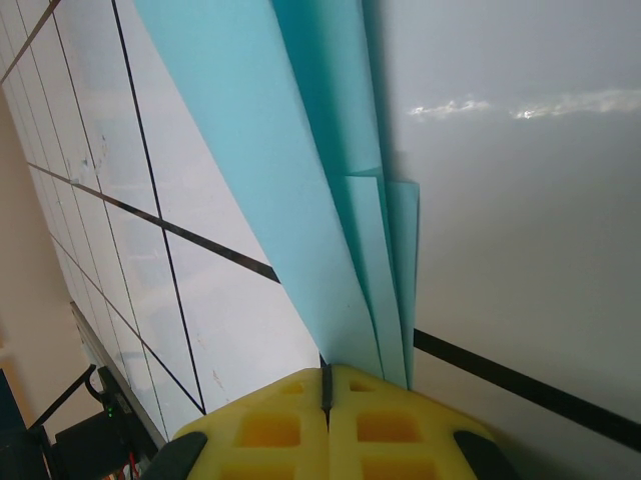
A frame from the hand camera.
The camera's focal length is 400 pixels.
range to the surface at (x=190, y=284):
16 centimetres
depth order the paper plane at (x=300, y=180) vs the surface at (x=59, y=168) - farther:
the surface at (x=59, y=168)
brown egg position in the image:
brown egg not visible
